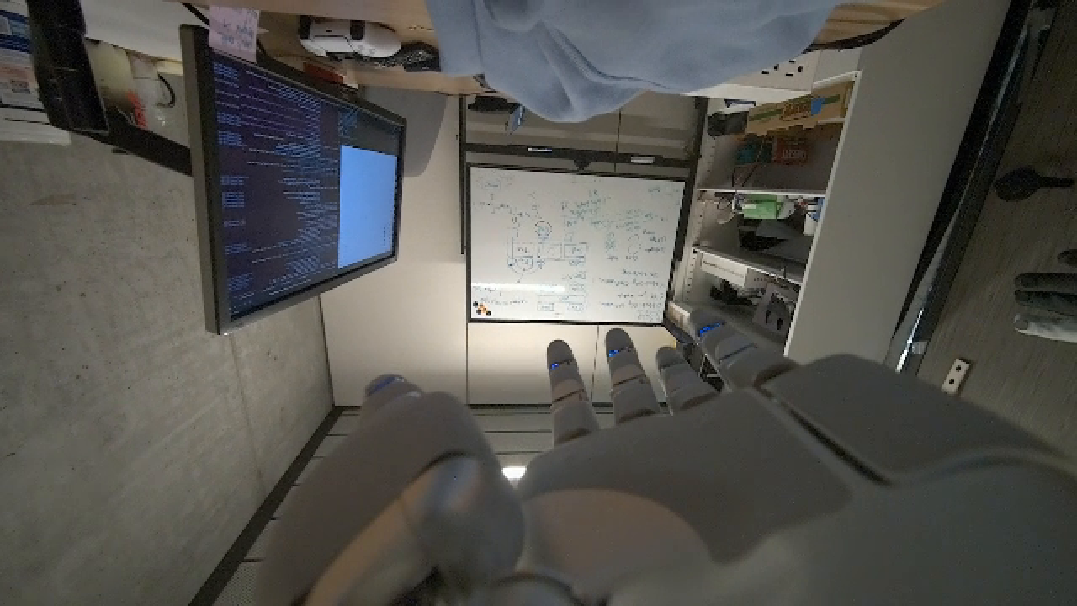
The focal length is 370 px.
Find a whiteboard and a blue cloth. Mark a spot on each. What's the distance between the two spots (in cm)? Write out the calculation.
Whiteboard: pixel (569, 233), depth ~ 203.5 cm
Blue cloth: pixel (569, 53), depth ~ 20.8 cm
Difference across the image ~ 33.8 cm
Depth difference = 203.5 - 20.8 = 182.7 cm
Straight-line distance = sqrt(difference across the image**2 + depth difference**2) = sqrt(33.8**2 + 182.7**2) = 185.8 cm
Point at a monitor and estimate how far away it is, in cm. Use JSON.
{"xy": [297, 148], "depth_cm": 64.3}
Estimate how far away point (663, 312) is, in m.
2.231
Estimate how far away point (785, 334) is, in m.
1.698
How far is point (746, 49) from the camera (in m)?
0.249
